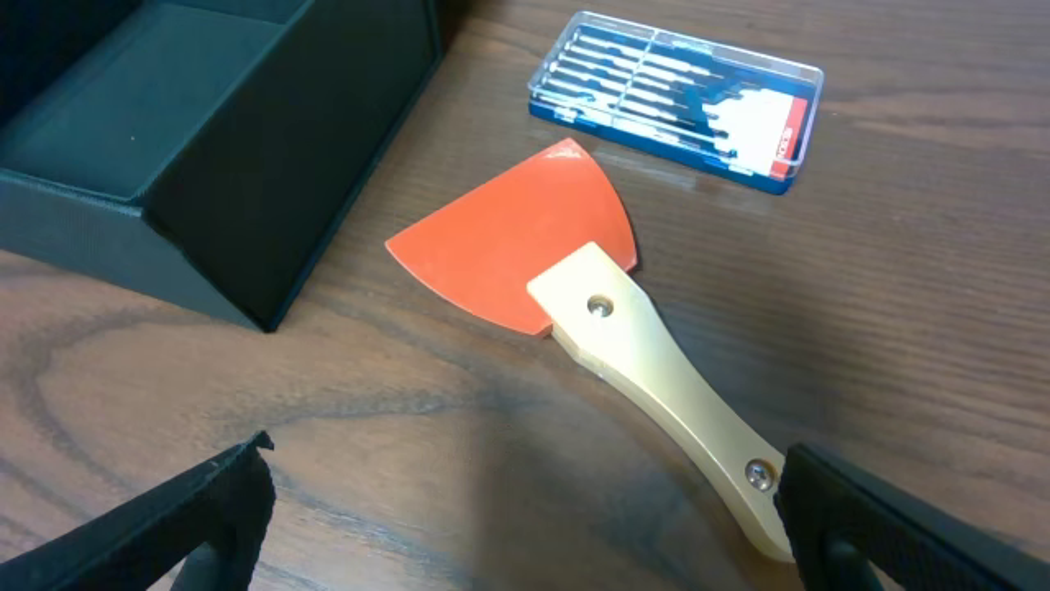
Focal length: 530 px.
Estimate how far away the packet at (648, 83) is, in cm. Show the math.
True size ≈ 13.7 cm
Endpoints: (550, 51), (810, 136)
Size in pixels = sqrt((810 - 550)^2 + (136 - 51)^2) = 274 px
Depth = focal length * true size / size in pixels = 530 * 13.7 / 274 = 26.5 cm
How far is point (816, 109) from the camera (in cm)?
26.4
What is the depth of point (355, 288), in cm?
21.9
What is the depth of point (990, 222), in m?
0.229
